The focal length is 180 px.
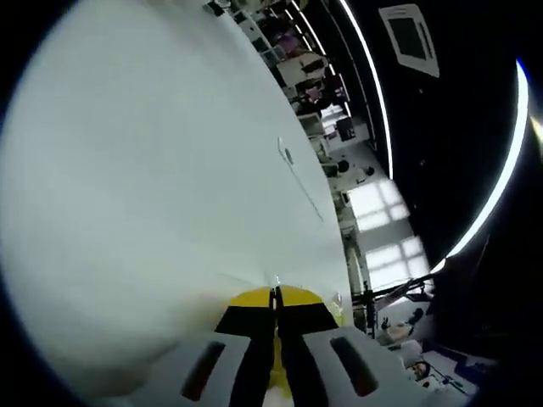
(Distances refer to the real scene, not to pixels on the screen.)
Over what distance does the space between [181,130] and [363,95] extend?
6.31 m

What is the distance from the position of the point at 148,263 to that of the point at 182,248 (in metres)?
0.03

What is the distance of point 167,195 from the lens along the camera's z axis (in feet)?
0.32

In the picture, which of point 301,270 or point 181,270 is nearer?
point 181,270

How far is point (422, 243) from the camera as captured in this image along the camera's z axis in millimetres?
3627

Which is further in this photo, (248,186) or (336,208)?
(336,208)

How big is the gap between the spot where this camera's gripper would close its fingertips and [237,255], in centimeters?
3.5

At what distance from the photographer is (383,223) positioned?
14.695 ft

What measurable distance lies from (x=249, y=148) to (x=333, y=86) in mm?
3262

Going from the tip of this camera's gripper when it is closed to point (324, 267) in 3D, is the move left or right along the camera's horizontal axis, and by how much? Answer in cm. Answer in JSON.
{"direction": "right", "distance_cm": 12.2}

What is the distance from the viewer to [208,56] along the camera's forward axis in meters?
0.19

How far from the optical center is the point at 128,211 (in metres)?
0.07

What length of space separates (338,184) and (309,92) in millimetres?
1947

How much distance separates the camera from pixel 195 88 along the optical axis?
5.86 inches

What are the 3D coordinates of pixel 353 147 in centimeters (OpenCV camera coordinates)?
(302.1, -218.5, 619.6)

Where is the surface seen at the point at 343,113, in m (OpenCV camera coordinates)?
(2.455, -3.251, 5.519)

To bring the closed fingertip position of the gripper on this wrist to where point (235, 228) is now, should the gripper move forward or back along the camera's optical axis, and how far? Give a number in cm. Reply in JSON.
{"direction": "forward", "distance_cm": 2.8}

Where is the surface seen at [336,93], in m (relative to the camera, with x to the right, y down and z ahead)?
(1.115, -1.991, 2.666)

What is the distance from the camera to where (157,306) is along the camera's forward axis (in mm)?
67

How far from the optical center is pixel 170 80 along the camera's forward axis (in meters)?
0.12

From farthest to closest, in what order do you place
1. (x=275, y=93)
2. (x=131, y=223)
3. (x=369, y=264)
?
(x=369, y=264), (x=275, y=93), (x=131, y=223)

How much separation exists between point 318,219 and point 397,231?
16.504 feet

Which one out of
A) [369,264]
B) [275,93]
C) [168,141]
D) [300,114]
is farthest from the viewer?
[369,264]

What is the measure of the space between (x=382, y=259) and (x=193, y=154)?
16.788ft

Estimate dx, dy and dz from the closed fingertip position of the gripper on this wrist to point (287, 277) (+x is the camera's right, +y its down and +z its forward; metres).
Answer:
(0.018, 0.041, 0.085)

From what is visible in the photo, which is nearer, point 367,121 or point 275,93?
point 275,93

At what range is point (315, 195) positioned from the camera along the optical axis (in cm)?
54.6
